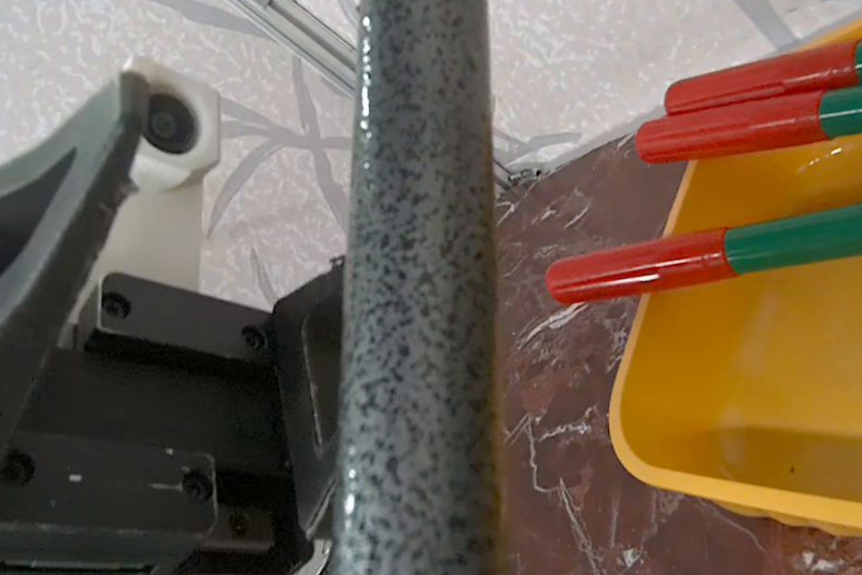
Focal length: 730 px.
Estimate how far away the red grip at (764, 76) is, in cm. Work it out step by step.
Actual size ≈ 10.1 cm
Edges: (666, 93), (855, 62)
Size in the image = √((855 − 666)² + (93 − 62)²) = 192 px
Depth = focal length × actual size / size in the image = 730 × 10.1 / 192 = 38.4 cm
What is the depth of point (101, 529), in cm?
14.6
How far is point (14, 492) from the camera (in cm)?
14.1
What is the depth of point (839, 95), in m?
0.357
